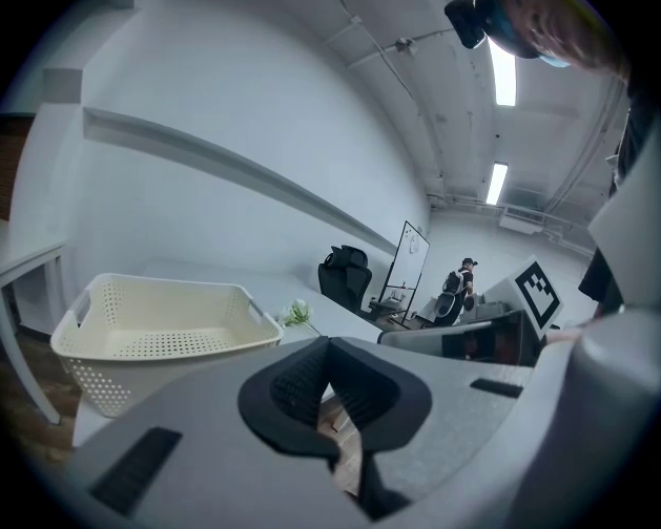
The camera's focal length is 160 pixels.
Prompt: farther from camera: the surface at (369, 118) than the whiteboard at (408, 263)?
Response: No

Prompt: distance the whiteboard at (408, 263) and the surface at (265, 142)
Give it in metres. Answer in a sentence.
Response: The vector from the whiteboard at (408, 263) to the surface at (265, 142) has a length of 2.271 metres.

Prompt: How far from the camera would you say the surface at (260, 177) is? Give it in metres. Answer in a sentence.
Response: Seen from the camera, the surface at (260, 177) lies at a depth of 1.052 metres.

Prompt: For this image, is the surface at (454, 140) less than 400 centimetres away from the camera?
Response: Yes

